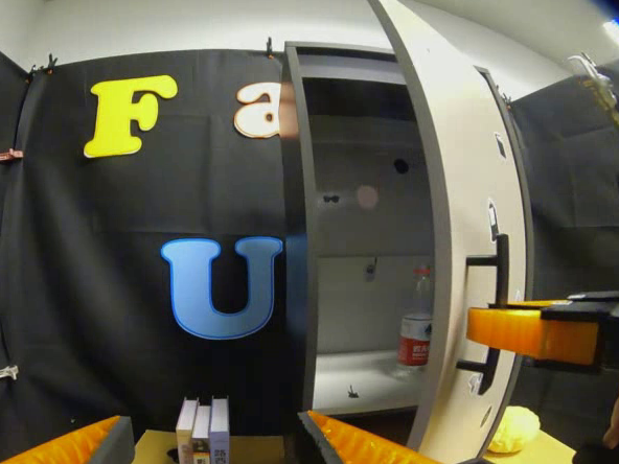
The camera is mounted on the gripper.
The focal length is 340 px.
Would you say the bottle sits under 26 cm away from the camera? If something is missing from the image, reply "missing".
no

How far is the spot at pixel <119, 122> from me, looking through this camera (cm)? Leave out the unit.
79.6

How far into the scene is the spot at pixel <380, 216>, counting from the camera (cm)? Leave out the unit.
76.7

